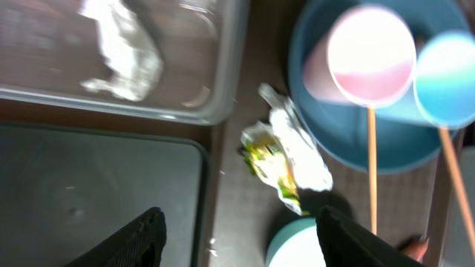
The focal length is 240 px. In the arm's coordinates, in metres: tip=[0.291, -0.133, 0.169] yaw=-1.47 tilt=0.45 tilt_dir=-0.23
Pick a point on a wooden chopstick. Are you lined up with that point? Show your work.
Wooden chopstick: at (449, 151)
Going straight down, the gripper lands at: (213, 159)
Gap right in the image ≈ 0.229 m
Gap up in the image ≈ 0.015 m
Image right, in the arm's axes = (cos(yaw), sin(yaw)) = (cos(-1.47), sin(-1.47)) = (0.101, -0.995)
Image up, in the arm's axes = (-sin(yaw), cos(yaw)) = (0.995, 0.101)
Move = gap right × image right + gap up × image up = 0.229 × (0.101, -0.995) + 0.015 × (0.995, 0.101) = (0.038, -0.226) m
New position = tip + move = (0.291, -0.133) + (0.038, -0.226) = (0.329, -0.359) m
Length of the move = √(0.038² + (-0.226)²) = 0.229 m
Lined up (within 0.02 m)? 0.229 ≥ 0.02, so no
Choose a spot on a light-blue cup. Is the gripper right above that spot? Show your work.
Light-blue cup: at (436, 104)
Going straight down, the gripper lands at: (213, 159)
Gap right in the image ≈ 0.204 m
Gap up in the image ≈ 0.061 m
Image right, in the arm's axes = (cos(yaw), sin(yaw)) = (cos(-1.47), sin(-1.47)) = (0.101, -0.995)
Image up, in the arm's axes = (-sin(yaw), cos(yaw)) = (0.995, 0.101)
Move = gap right × image right + gap up × image up = 0.204 × (0.101, -0.995) + 0.061 × (0.995, 0.101) = (0.081, -0.197) m
New position = tip + move = (0.291, -0.133) + (0.081, -0.197) = (0.372, -0.330) m
Length of the move = √(0.081² + (-0.197)²) = 0.213 m
Lined up (within 0.02 m)? 0.213 ≥ 0.02, so no
